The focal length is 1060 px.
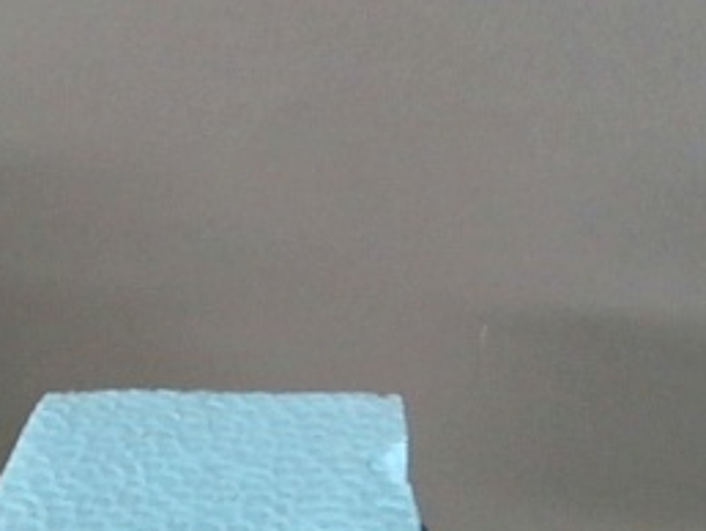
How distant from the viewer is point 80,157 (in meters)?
0.367

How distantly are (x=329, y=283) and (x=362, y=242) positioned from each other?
0.019 meters

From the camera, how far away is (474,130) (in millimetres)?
360

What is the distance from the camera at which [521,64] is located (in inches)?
13.90

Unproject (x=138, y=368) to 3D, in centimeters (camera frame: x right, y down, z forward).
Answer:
(-8.1, 3.8, 39.2)

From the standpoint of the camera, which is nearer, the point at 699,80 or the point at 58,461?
the point at 58,461

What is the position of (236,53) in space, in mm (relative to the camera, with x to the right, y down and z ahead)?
(-40, -72, 354)

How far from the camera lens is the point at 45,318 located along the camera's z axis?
0.387 meters

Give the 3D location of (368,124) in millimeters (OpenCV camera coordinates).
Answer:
(4, -48, 361)

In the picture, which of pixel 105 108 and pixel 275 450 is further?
pixel 105 108

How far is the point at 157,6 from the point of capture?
1.145 ft

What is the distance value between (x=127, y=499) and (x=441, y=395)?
10.34 inches

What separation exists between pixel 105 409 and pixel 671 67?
25.1 centimetres

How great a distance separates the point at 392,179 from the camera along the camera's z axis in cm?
36.7

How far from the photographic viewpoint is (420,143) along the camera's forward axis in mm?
362

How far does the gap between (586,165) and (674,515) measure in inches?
5.46

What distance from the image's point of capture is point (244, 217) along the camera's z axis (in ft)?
1.222

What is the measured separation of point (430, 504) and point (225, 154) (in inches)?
6.06

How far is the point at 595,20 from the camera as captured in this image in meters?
0.348

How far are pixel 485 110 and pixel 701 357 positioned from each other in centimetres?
11.7
